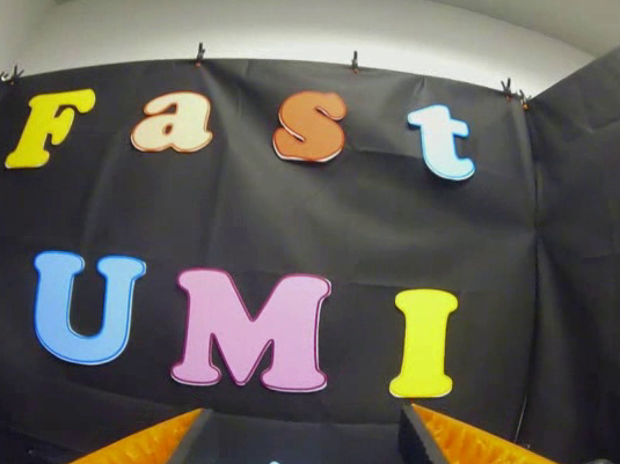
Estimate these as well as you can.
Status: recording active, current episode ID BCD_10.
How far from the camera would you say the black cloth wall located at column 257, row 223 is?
The black cloth wall located at column 257, row 223 has a depth from the camera of 90.6 cm.
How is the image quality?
The picture is well lit and clear enough to read, though a bit soft and curved by a wide-angle lens.
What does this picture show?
Colourful cut-out letters spelling "Fast UMI" are fixed to a black cloth backdrop, with two orange and black gripper fingers at the bottom edge.
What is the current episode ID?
The current episode ID is BCD_10.
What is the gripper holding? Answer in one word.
Nothing
